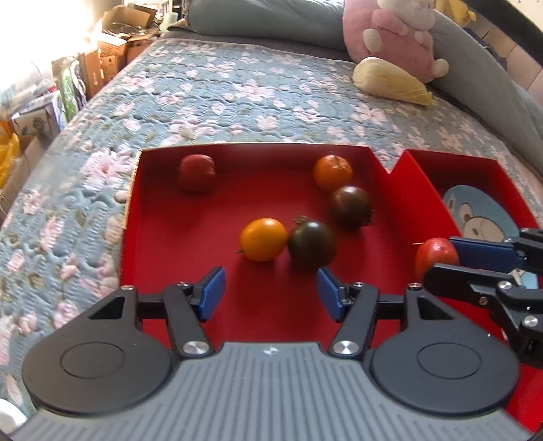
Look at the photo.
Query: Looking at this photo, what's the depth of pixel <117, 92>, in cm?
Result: about 31.7 centimetres
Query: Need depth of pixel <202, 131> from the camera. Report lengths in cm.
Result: about 28.7 centimetres
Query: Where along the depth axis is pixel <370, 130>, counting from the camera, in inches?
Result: about 14.0 inches
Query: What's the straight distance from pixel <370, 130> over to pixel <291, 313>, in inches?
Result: about 12.0 inches
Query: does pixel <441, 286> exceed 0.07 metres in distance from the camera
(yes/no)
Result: yes
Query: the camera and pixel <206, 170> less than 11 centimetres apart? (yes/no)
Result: no
